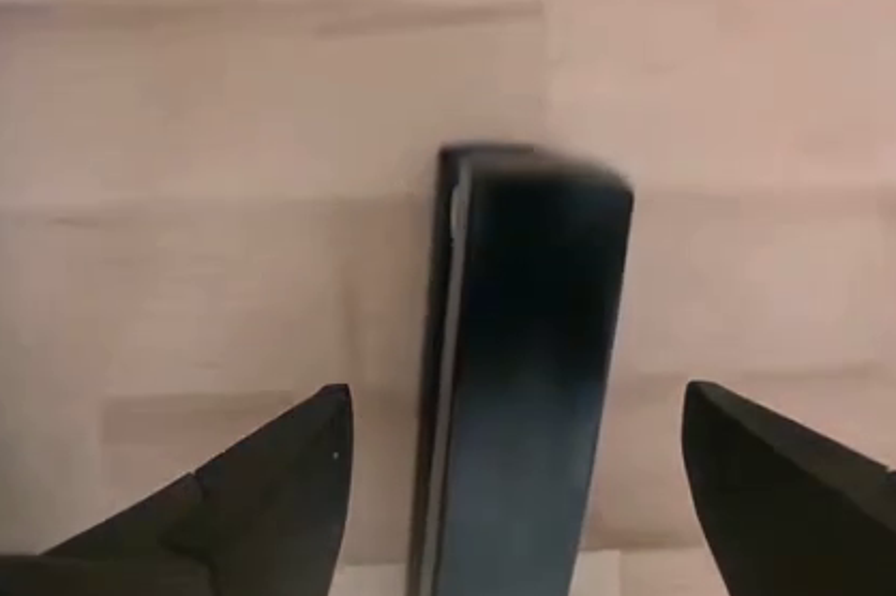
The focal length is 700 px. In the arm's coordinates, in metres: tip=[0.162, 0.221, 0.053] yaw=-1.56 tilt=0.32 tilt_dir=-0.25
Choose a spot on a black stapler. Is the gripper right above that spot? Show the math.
Black stapler: at (517, 419)
Where the gripper would land: (514, 397)
Error right in the image ≈ 0.001 m
Error up in the image ≈ -0.005 m
Image right, in the arm's axes = (cos(yaw), sin(yaw)) = (cos(-1.56), sin(-1.56)) = (0.011, -1.000)
Image up, in the arm's axes = (-sin(yaw), cos(yaw)) = (1.000, 0.011)
Move = error right × image right + error up × image up = 0.001 × (0.011, -1.000) + (-0.005) × (1.000, 0.011) = (-0.005, -0.001) m
Goal = tip + move = (0.162, 0.221) + (-0.005, -0.001) = (0.157, 0.220) m
Distance to move = √((-0.005)² + (-0.001)²) = 0.005 m
Lined up (within 0.02 m)? 0.005 < 0.02, so yes
